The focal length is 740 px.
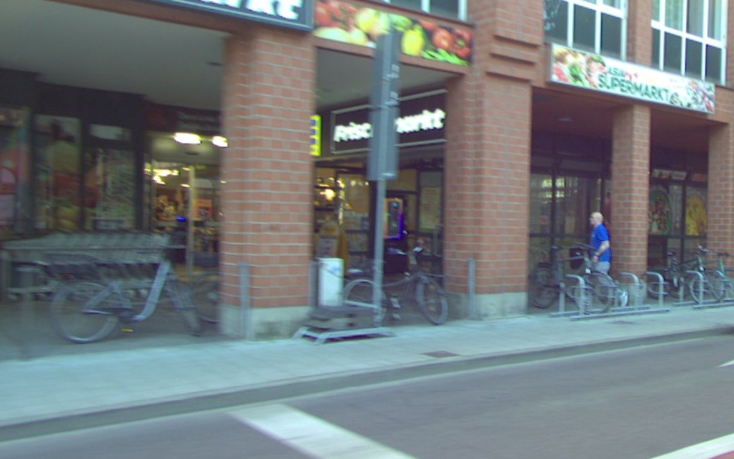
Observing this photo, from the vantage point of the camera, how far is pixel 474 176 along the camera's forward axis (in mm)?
11306

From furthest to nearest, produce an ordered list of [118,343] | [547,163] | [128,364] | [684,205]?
[684,205] > [547,163] > [118,343] > [128,364]

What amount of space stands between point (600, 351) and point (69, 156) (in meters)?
9.84

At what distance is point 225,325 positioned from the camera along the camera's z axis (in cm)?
959

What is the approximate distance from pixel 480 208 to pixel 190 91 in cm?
600

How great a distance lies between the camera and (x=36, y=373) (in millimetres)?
7319

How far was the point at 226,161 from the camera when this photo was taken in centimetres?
964

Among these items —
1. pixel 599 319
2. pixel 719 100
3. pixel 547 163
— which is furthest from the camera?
pixel 547 163

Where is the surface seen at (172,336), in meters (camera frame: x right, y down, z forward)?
(-2.30, 1.24, 9.23)

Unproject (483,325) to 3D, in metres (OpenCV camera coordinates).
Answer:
(1.66, 1.31, 10.39)

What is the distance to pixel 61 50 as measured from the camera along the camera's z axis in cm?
1090

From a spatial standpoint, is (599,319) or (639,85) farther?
(639,85)

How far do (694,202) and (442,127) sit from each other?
12619 millimetres

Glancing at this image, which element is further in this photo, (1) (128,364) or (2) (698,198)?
(2) (698,198)

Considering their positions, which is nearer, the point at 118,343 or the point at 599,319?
the point at 118,343

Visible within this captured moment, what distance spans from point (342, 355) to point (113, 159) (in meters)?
7.88

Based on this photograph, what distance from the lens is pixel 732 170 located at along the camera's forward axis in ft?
50.3

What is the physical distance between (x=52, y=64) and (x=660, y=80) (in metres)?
10.5

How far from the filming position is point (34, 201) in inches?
499

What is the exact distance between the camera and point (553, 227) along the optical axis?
21.9 meters

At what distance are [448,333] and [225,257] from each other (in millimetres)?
3018

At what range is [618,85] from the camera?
12928 mm

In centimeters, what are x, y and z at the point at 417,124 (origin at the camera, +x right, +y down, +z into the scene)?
(89, -170, 1257)
